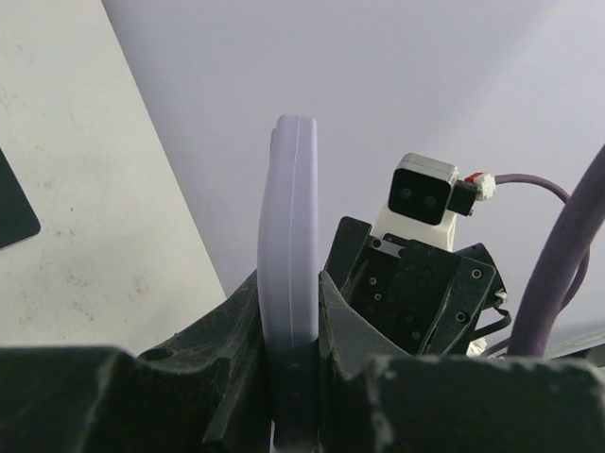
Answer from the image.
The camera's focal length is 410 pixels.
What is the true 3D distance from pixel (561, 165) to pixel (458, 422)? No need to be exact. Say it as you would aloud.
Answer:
Ninety centimetres
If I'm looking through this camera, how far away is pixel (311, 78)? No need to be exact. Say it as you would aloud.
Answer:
Seventy-seven centimetres
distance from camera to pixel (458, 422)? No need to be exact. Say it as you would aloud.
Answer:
Three centimetres
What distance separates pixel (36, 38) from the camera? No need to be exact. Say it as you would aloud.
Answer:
Fifty-one centimetres
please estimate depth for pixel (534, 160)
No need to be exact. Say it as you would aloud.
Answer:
Seventy-seven centimetres
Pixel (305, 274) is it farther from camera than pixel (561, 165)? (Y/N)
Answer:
N
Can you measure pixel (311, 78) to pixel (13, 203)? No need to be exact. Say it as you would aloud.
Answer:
Fifty-five centimetres
